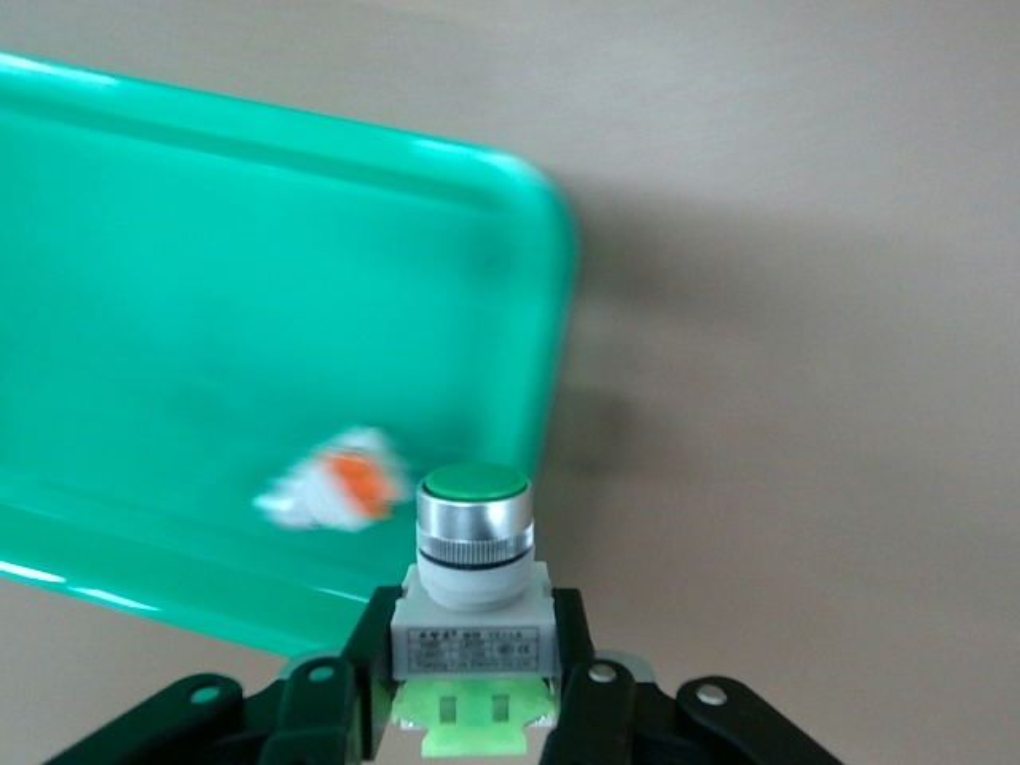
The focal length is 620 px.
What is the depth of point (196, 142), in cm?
25.7
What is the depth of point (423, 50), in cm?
23.4
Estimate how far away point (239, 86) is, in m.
0.250
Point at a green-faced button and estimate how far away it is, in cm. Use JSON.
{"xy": [469, 482], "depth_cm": 15.4}
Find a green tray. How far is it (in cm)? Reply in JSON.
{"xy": [239, 279], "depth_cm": 28.1}
